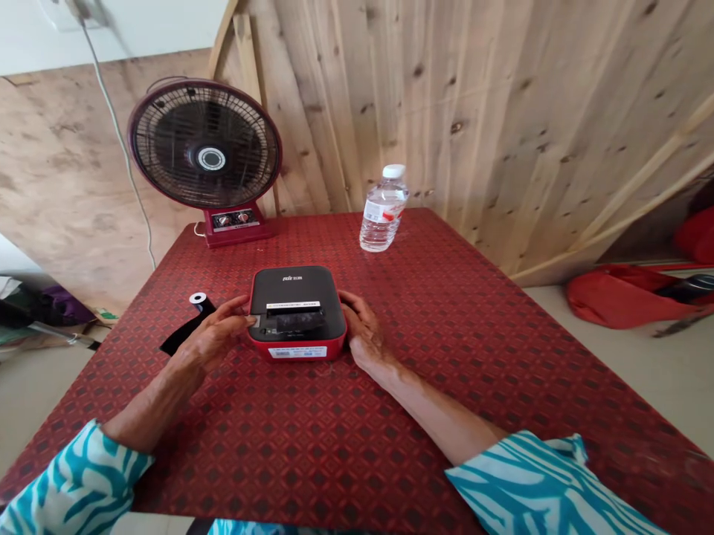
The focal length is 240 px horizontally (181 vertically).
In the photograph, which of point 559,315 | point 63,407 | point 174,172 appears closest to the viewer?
point 63,407

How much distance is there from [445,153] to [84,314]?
179.1cm

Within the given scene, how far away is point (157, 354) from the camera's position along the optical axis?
0.984ft

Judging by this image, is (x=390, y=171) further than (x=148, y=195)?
No

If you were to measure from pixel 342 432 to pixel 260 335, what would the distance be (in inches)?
6.79

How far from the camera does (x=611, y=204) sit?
1.265 metres

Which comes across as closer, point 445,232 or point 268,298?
point 268,298

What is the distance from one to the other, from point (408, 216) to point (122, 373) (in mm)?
758

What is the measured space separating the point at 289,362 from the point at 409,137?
825mm

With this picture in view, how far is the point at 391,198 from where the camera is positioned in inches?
18.27

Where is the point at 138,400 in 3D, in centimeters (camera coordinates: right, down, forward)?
(-21.4, 18.1, 18.6)

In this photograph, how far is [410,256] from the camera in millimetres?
580

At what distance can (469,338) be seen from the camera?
43.0cm

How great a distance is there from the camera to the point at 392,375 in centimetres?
31.1

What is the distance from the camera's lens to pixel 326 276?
360 mm

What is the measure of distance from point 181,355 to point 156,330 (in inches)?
7.69

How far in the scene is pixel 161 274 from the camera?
0.438m

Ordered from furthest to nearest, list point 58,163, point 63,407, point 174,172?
point 58,163 > point 174,172 > point 63,407

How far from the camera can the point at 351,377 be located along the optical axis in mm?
341

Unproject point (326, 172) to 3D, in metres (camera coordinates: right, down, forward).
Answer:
(-0.098, -0.387, 0.738)

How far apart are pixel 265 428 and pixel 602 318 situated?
5.692 ft

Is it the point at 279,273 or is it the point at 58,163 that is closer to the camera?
the point at 279,273

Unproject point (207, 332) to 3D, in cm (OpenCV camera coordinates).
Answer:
(-16.4, 9.9, 23.1)
